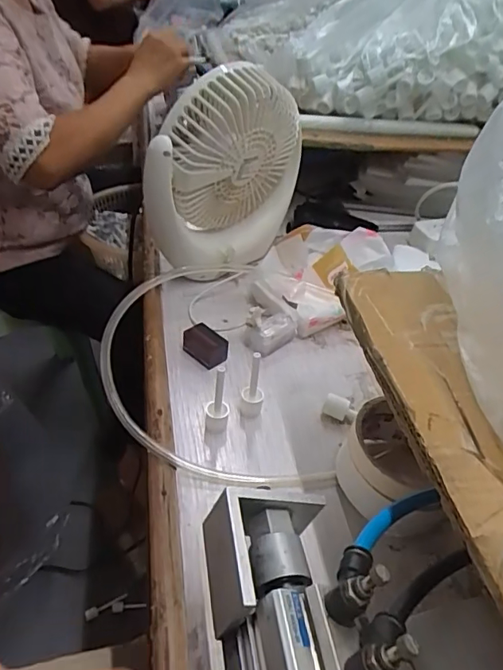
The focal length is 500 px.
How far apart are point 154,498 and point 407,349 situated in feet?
0.660

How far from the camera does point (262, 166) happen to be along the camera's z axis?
1.793 feet

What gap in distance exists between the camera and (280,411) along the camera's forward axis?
17.38 inches

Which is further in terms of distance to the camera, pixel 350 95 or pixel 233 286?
pixel 350 95

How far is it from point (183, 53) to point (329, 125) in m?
0.263

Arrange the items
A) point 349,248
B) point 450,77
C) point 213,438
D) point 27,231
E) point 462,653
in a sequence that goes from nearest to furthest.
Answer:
1. point 462,653
2. point 213,438
3. point 349,248
4. point 450,77
5. point 27,231

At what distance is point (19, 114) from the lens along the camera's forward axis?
63.1 centimetres

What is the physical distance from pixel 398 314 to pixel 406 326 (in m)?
0.012

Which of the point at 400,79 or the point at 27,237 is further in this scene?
the point at 27,237

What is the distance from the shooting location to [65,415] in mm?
1471

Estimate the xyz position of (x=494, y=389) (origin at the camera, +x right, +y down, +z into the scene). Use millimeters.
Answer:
(121, 27, 251)

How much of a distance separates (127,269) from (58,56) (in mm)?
365

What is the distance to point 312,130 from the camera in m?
0.653

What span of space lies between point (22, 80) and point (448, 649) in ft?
2.414

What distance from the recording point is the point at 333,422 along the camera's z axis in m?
0.432

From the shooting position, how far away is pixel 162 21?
1.408 meters

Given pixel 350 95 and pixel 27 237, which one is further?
pixel 27 237

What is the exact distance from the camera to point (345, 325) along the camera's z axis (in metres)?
0.536

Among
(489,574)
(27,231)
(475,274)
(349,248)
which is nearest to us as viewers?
(489,574)

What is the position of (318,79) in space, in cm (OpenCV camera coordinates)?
(8.9, -33.9, 67.1)

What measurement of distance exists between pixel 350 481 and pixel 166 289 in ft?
0.980

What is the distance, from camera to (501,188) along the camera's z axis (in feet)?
0.810

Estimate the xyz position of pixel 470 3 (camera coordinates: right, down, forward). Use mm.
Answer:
(274, -414, 630)
